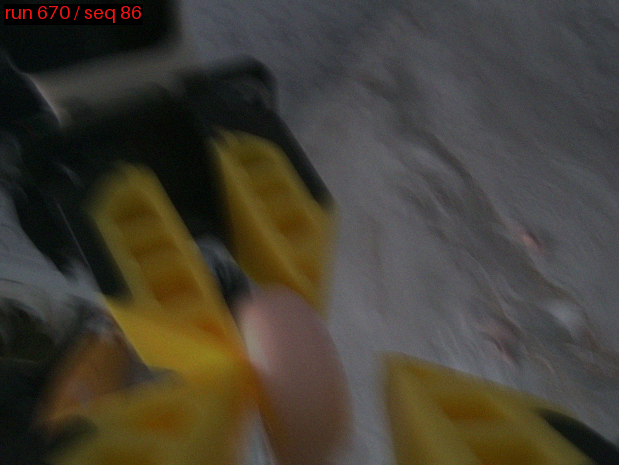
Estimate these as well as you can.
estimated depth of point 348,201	49.2 centimetres.
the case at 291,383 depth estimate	7.9 centimetres.
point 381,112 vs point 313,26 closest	Point 381,112.
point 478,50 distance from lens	43.5 centimetres.
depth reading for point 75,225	9.4 centimetres.
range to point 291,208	10.8 centimetres.
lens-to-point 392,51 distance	56.0 centimetres.
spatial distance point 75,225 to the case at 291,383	6.6 centimetres.
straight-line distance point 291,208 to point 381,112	45.2 centimetres.
